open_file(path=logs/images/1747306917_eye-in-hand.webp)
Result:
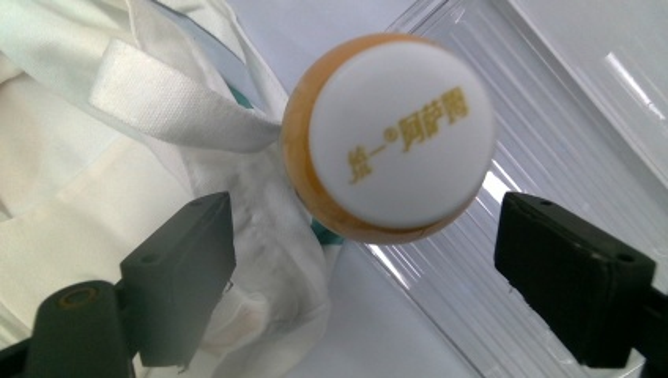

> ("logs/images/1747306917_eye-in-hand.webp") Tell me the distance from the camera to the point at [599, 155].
8 inches.
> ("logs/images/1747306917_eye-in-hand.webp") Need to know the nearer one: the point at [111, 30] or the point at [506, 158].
The point at [111, 30].
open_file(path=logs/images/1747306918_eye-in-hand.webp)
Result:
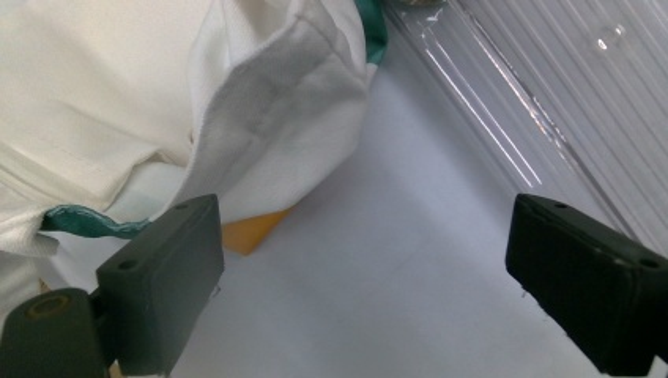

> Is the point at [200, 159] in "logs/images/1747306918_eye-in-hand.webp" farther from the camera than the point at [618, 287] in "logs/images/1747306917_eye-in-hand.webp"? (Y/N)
Y.
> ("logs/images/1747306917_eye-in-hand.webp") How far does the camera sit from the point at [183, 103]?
4 inches.
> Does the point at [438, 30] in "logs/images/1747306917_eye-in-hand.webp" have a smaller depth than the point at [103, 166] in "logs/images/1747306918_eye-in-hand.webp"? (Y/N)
N.
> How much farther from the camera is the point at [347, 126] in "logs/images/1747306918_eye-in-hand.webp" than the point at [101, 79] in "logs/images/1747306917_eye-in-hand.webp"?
1 inch.
